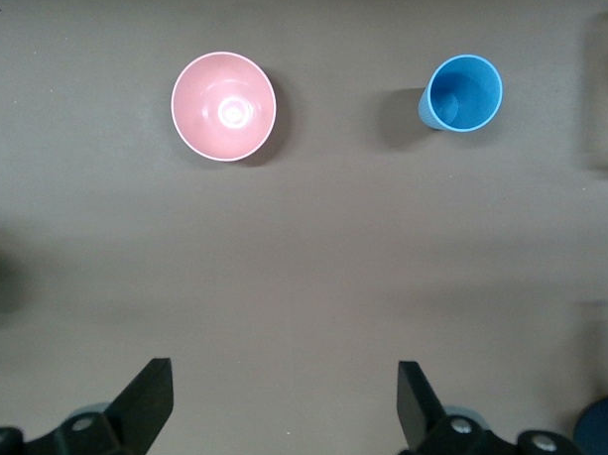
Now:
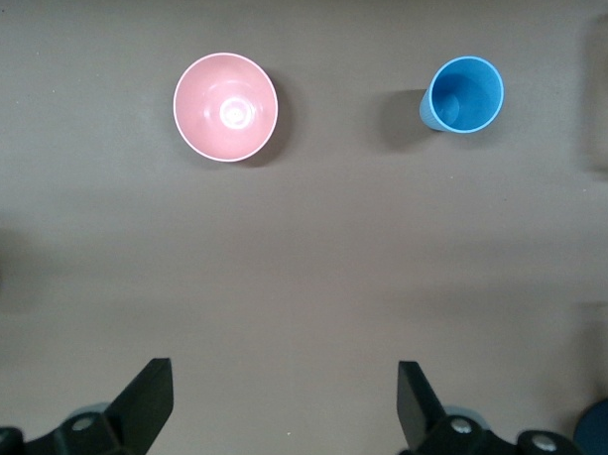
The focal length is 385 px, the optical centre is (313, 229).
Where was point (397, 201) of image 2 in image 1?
[396, 200]
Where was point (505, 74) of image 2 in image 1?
[504, 73]
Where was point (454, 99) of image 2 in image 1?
[453, 98]
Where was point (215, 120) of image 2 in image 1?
[214, 119]
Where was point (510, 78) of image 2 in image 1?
[509, 77]
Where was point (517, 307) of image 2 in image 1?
[516, 306]
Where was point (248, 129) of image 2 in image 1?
[246, 128]
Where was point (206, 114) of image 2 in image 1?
[205, 113]
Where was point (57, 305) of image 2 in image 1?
[55, 305]
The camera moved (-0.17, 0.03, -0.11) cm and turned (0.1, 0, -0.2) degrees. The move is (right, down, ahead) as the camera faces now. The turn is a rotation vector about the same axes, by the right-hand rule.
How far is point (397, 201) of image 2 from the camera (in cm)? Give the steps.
Match in image 1: (396, 200)
Lens distortion: small
With the camera's turn undone = (396, 200) rotated by (-0.1, 0, 0.2) degrees = (396, 201)
Shift in x = 396 - 397 = -1 px, too small to triangulate
Depth by eye ≈ 55.2 cm
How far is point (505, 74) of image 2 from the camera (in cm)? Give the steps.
Match in image 1: (504, 73)
Lens distortion: small
With the camera's turn undone = (504, 73) rotated by (-0.1, 0, 0.2) degrees = (504, 74)
Shift in x = 504 - 505 = -1 px, too small to triangulate
Depth by eye ≈ 51.8 cm
